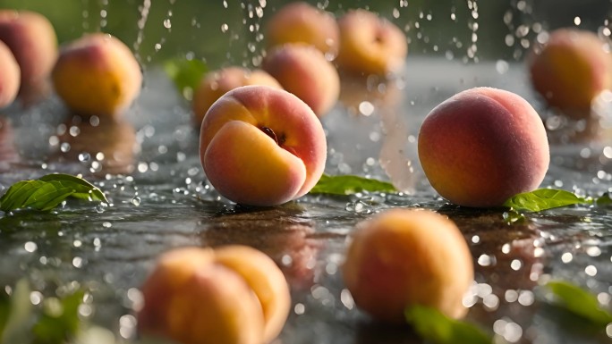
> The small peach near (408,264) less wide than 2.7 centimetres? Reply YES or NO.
NO.
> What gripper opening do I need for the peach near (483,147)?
Probably around 6.9 centimetres.
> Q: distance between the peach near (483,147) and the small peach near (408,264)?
It's about 18.0 centimetres.
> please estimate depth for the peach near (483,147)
Roughly 82.6 centimetres.
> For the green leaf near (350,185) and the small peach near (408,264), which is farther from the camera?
The farther one is the green leaf.
